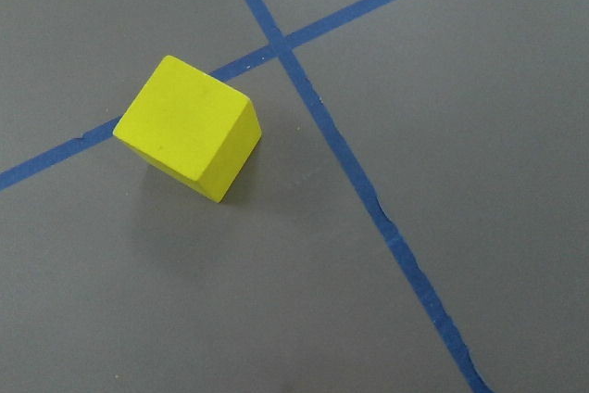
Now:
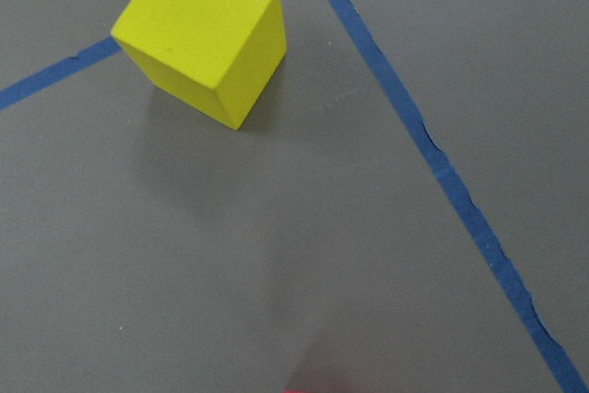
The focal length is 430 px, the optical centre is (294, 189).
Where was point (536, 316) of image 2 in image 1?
[472, 366]
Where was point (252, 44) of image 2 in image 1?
[229, 142]
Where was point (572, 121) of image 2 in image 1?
[503, 197]
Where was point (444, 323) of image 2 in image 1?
[393, 373]
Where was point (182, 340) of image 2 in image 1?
[169, 387]
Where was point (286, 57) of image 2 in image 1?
[262, 139]
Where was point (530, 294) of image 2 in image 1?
[467, 347]
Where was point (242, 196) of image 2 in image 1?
[222, 260]
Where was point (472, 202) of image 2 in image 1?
[418, 266]
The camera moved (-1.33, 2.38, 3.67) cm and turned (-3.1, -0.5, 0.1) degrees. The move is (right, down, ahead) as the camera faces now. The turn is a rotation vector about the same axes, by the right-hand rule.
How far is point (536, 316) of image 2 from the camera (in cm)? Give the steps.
Match in image 1: (472, 366)
Lens distortion: small
With the camera's turn undone = (472, 366) rotated by (3.1, 0.5, -0.1) degrees = (473, 340)
Shift in x = 473 - 536 = -63 px
Pixels from centre = 473 - 294 = 179 px
Depth = (focal length · move right - pixels from centre · move ahead) / shift = (430 · (-1.33) - 179 · 3.67) / (-63) = (-571.9 - 656.93) / (-63) = -1228.83 / (-63) = 19.5 cm
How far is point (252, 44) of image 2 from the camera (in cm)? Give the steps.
Match in image 1: (229, 142)
Lens distortion: small
With the camera's turn undone = (229, 142) rotated by (3.1, 0.5, -0.1) degrees = (232, 118)
Shift in y = 118 - 44 = 74 px
Pixels from centre = 118 - 189 = -71 px
Depth = (focal length · move down - pixels from centre · move ahead) / shift = (430 · 2.38 - (-71) · 3.67) / 74 = (1023.4 - (-260.57)) / 74 = 1283.97 / 74 = 17.4 cm
